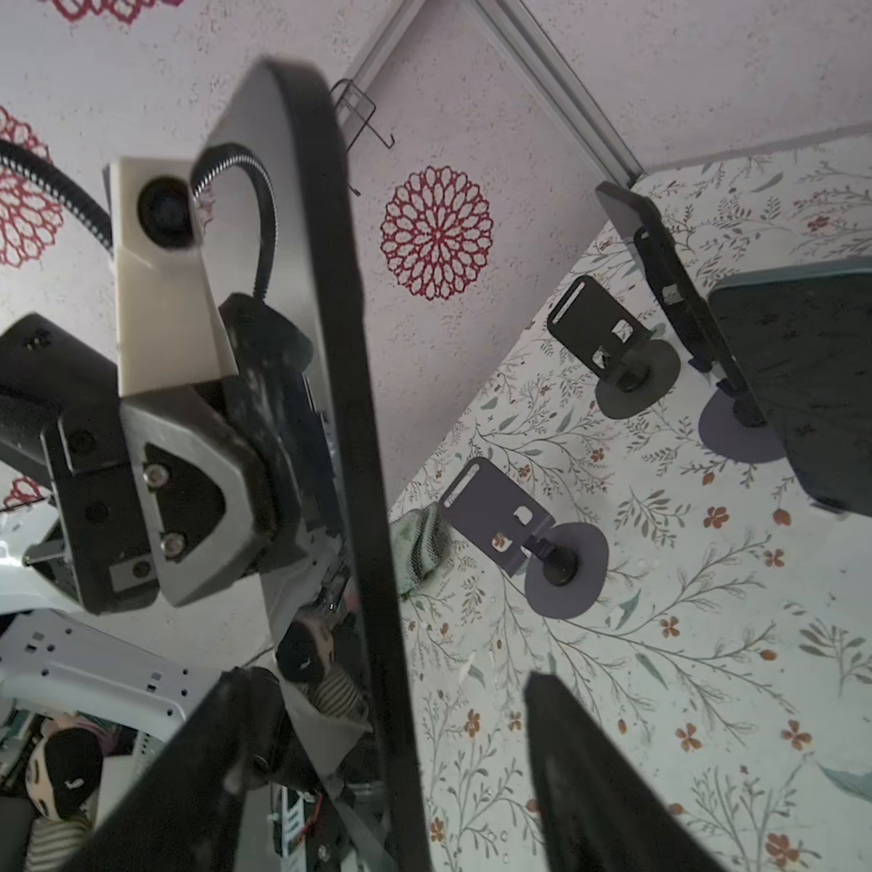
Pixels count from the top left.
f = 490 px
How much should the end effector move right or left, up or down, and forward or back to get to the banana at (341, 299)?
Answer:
Can't see any banana.
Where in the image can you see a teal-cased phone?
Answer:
(844, 392)
